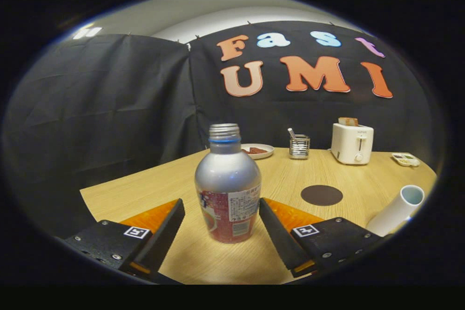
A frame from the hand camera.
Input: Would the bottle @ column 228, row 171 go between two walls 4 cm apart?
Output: no
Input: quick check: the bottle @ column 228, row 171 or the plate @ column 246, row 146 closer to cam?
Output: bottle
